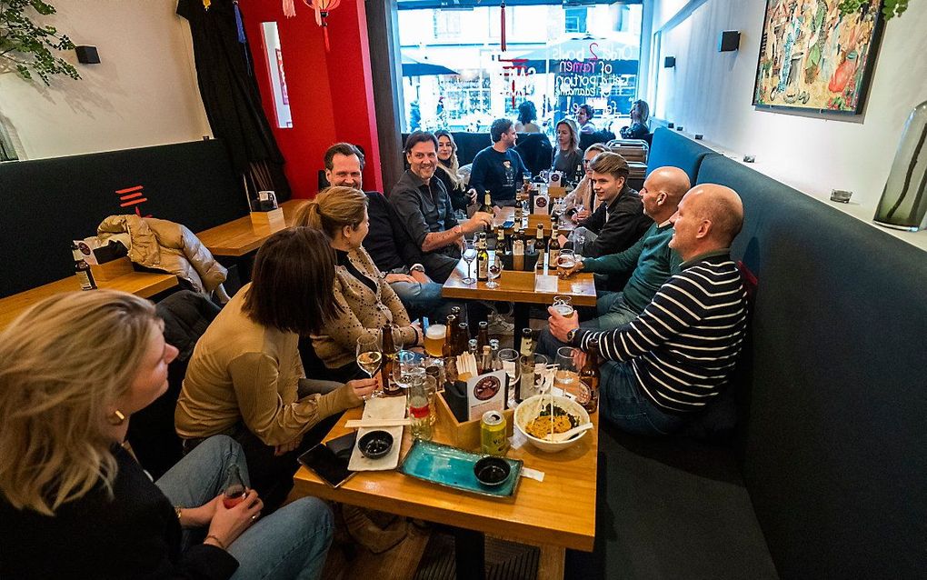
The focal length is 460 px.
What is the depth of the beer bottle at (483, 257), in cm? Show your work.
Opposite edges: (482, 232), (483, 282)
Physical size ≈ 28.0 cm
Size in pixels = sqrt((483 - 482)^2 + (282 - 232)^2) = 50 px
Depth = focal length * physical size / size in pixels = 460 * 28.0 / 50 = 257.6 cm
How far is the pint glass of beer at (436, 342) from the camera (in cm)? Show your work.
Opposite edges: (436, 324), (433, 356)
Physical size ≈ 14.2 cm
Size in pixels = sqrt((436 - 433)^2 + (356 - 324)^2) = 32 px
Depth = focal length * physical size / size in pixels = 460 * 14.2 / 32 = 204.1 cm
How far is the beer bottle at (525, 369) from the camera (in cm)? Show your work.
Opposite edges: (527, 328), (525, 398)
Physical size ≈ 24.4 cm
Size in pixels = sqrt((527 - 525)^2 + (398 - 328)^2) = 70 px
Depth = focal length * physical size / size in pixels = 460 * 24.4 / 70 = 160.3 cm
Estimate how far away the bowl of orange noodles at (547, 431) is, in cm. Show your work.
Opposite edges: (513, 424), (593, 424)
Physical size ≈ 24.8 cm
Size in pixels = 593 - 513 = 80 px
Depth = focal length * physical size / size in pixels = 460 * 24.8 / 80 = 142.6 cm
